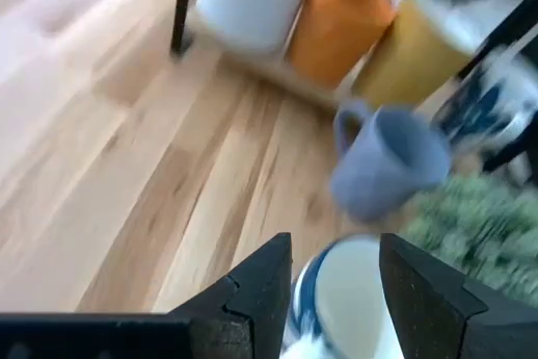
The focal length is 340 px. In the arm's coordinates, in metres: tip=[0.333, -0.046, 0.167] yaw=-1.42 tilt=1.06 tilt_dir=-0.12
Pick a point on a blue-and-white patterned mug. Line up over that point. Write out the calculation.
Blue-and-white patterned mug: at (339, 310)
Where the gripper would land: (215, 354)
Error right in the image ~ 0.044 m
Error up in the image ~ 0.009 m
Image right, in the arm's axes = (cos(yaw), sin(yaw)) = (cos(-1.42), sin(-1.42)) = (0.150, -0.989)
Image up, in the arm's axes = (-sin(yaw), cos(yaw)) = (0.989, 0.150)
Move = error right * image right + error up * image up = 0.044 * (0.150, -0.989) + 0.009 * (0.989, 0.150) = (0.016, -0.042) m
Target = tip + move = (0.333, -0.046) + (0.016, -0.042) = (0.349, -0.088) m
Distance to move = sqrt(0.016**2 + (-0.042)**2) = 0.045 m
Lined up before moving (within 0.02 m)? 0.045 >= 0.02, so no
